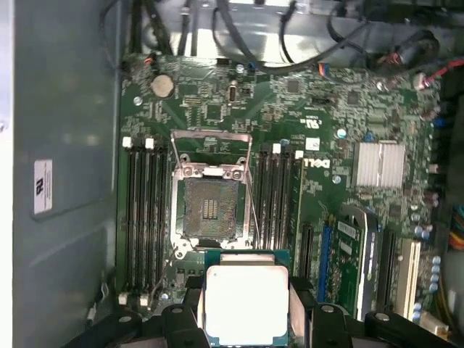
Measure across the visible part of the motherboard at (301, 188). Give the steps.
Actual span ≈ 30.7 cm
Endpoints: (118, 183), (433, 193)
Span in the image = √((433 − 118)² + (193 − 183)²) = 315 px
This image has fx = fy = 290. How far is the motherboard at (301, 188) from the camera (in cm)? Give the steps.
Depth = focal length × actual span ÷ span in the image = 290 × 30.7 ÷ 315 = 28.3 cm
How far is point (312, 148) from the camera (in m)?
0.279
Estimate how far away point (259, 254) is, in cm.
15.1
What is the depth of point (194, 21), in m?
0.283
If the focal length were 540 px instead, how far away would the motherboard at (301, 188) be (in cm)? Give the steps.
Depth = focal length × actual span ÷ span in the image = 540 × 30.7 ÷ 315 = 52.6 cm
